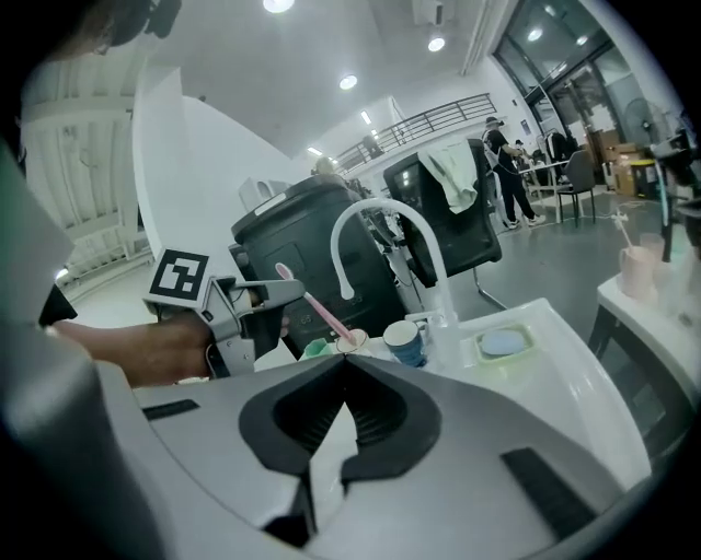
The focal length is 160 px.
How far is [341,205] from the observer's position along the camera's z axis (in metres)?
0.594

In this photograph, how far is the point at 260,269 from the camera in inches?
25.92

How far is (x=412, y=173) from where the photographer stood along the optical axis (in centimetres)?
58.4

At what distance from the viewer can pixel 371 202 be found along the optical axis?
0.828 ft

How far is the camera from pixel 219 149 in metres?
1.462

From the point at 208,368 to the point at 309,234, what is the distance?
1.738ft

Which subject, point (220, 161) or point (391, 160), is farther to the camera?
point (391, 160)

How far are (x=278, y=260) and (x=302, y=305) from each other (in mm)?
208

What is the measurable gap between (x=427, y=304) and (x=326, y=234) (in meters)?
1.143

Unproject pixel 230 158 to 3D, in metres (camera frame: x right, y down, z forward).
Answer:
(-1.523, -1.516, 1.593)

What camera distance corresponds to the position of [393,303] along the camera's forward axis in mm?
689

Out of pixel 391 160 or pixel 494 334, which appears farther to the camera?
pixel 391 160

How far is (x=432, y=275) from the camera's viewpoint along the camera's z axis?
763 millimetres

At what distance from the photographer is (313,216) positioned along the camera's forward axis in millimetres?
582

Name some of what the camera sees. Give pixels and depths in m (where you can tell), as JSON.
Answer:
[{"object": "blue cup", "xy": [405, 341], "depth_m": 0.297}, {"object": "small cream round cup", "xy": [354, 341]}]

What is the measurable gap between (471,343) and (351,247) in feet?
1.578

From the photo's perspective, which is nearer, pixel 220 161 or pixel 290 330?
pixel 290 330

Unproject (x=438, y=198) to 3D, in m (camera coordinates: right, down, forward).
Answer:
(0.402, -0.343, 0.647)
